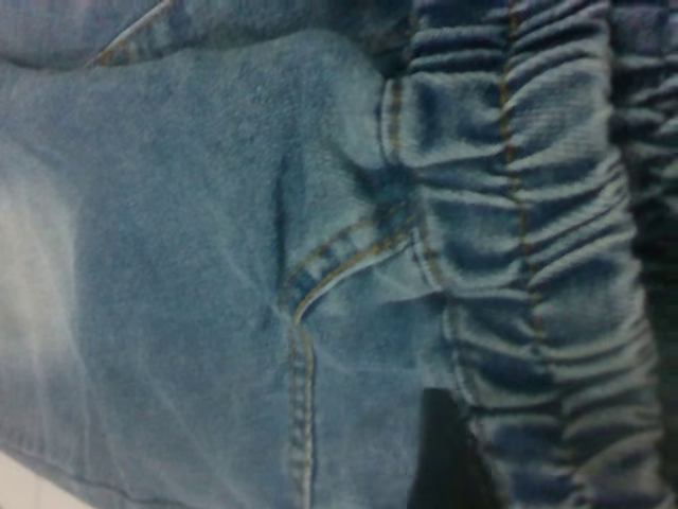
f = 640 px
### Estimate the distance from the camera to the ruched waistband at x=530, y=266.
122 millimetres

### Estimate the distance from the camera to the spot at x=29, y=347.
351 millimetres

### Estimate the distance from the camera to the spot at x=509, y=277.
125 millimetres

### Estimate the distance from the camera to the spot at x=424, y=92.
132 millimetres

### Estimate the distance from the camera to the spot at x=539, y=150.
118 millimetres

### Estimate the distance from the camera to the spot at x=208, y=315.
222 millimetres

